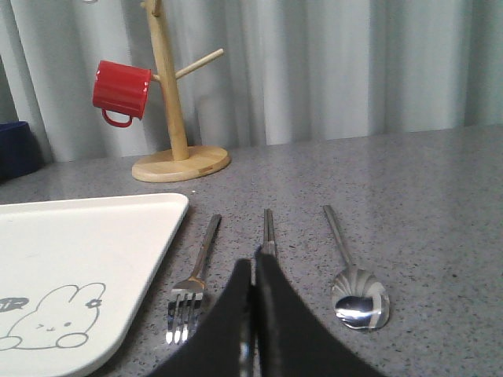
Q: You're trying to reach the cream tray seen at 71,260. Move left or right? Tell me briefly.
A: Left!
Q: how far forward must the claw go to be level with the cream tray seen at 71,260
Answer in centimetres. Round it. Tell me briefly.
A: 21 cm or so.
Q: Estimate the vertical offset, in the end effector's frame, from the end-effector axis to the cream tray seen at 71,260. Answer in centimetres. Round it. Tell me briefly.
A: It's 12 cm down in the gripper's frame.
